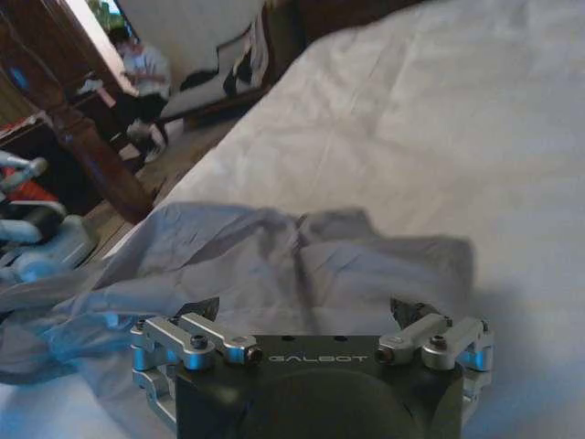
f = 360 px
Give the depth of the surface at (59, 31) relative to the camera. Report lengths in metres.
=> Somewhere near 4.208 m.
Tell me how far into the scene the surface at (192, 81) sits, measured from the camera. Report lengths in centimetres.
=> It's about 407.8 cm away.
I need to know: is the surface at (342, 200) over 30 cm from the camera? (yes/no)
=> yes
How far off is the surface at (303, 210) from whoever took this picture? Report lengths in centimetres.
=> 55.8 cm from the camera.
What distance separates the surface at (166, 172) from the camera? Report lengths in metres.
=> It's 3.198 m away.
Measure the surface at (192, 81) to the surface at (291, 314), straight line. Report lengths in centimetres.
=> Close to 426.2 cm.
